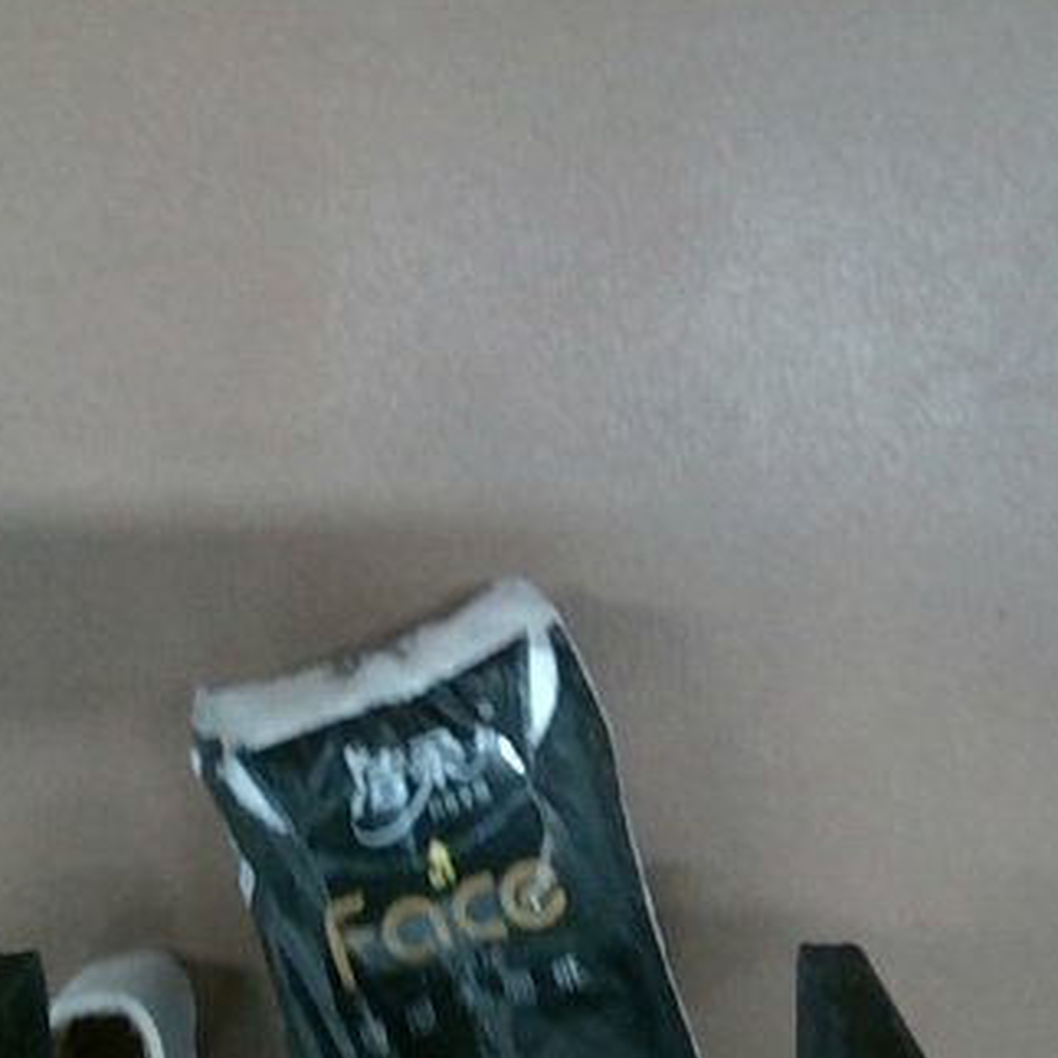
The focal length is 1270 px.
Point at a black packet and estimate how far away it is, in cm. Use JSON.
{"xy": [417, 787], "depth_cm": 14.8}
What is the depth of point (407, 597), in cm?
18.5
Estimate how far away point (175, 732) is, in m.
0.19
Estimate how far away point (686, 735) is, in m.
0.19
